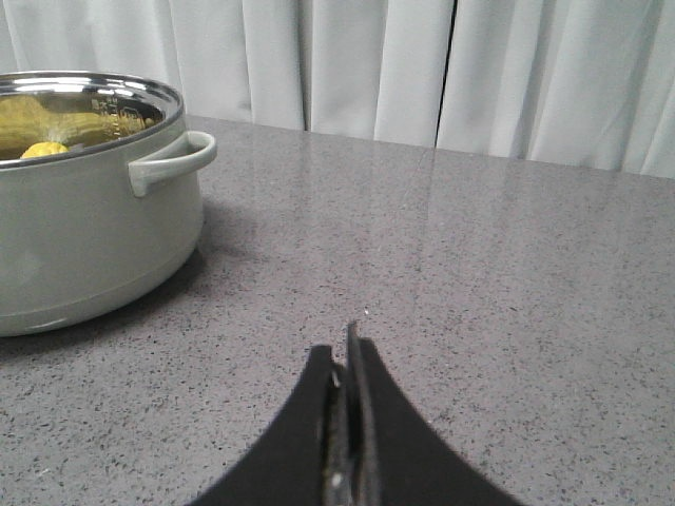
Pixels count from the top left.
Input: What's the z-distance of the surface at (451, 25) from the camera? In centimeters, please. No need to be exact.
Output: 67 centimeters.
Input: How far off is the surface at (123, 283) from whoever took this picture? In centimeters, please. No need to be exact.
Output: 36 centimeters.
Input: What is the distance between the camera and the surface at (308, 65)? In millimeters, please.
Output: 758 millimeters from the camera.
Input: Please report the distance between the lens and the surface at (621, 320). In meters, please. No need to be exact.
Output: The surface at (621, 320) sits about 0.41 meters away.
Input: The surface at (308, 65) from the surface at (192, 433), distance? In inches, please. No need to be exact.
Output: It's about 23 inches.
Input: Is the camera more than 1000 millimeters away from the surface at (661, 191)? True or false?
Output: false
